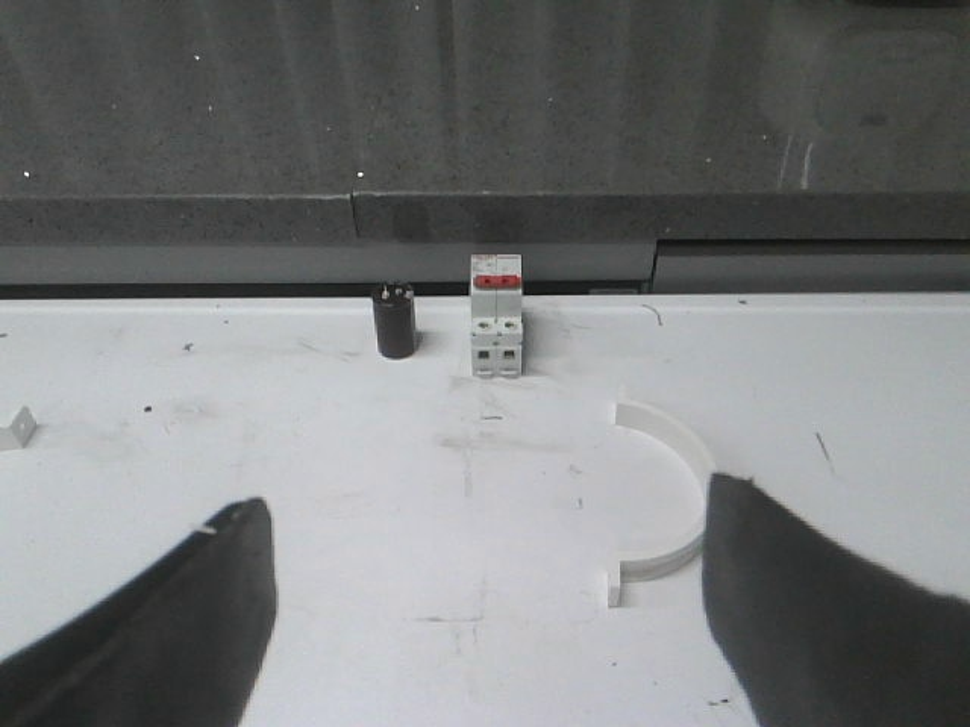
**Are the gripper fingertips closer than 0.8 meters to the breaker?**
yep

